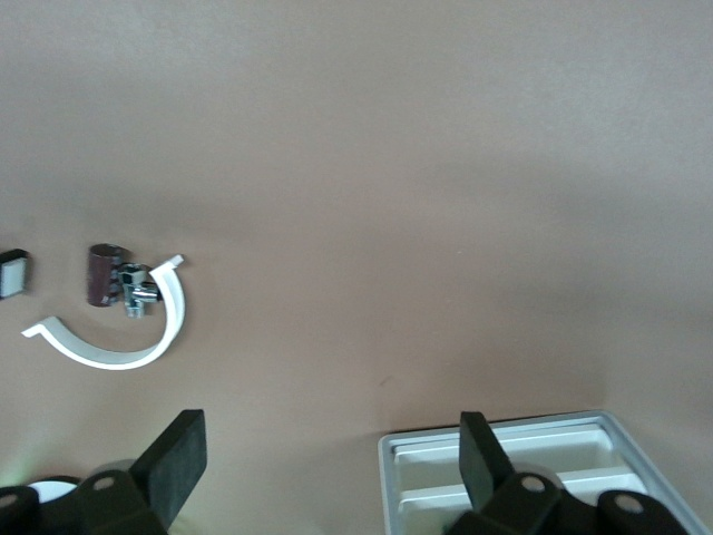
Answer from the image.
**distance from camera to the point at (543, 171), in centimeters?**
About 41.8 centimeters

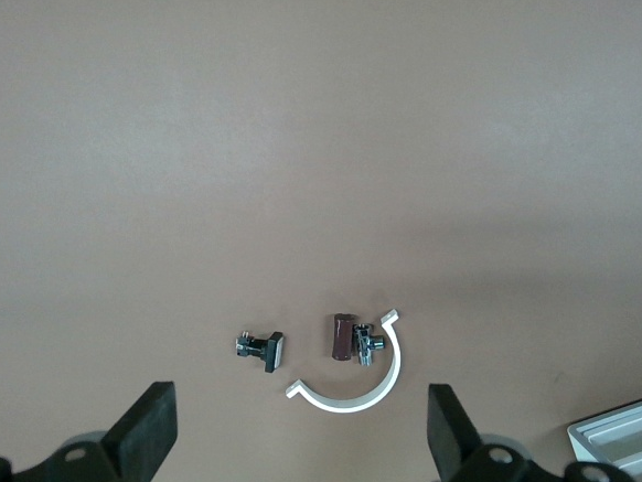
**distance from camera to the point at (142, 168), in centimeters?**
About 58.5 centimeters

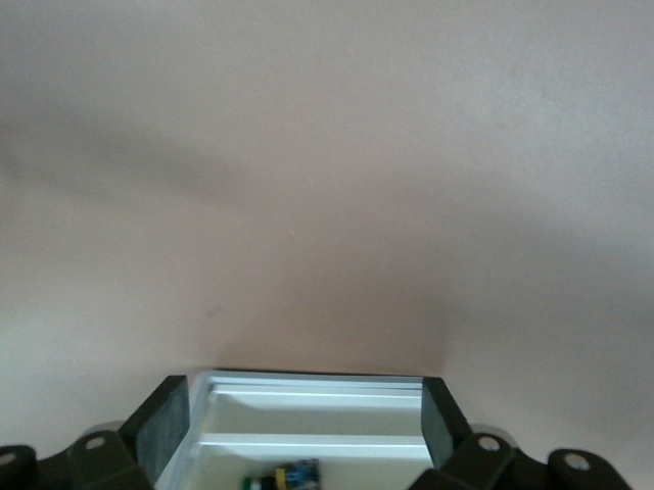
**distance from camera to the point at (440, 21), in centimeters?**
About 31.3 centimeters

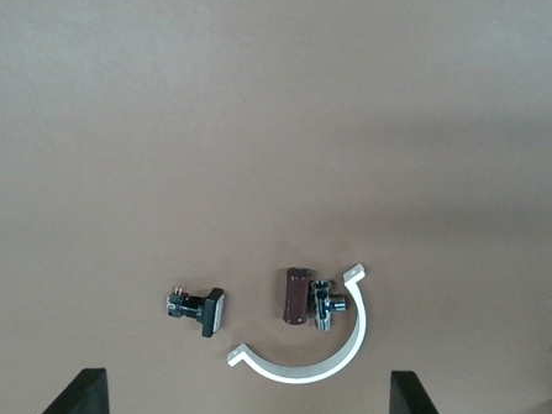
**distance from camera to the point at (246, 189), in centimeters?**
About 53.7 centimeters

